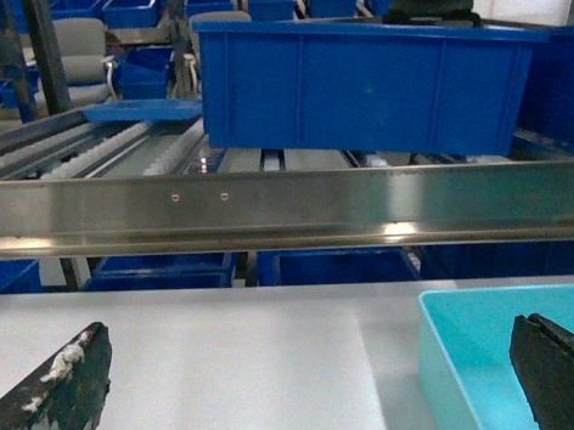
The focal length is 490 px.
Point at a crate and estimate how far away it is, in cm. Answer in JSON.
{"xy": [325, 107], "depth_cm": 68.1}
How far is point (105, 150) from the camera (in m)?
0.89
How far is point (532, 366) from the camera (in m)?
0.10
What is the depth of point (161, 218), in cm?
57.2
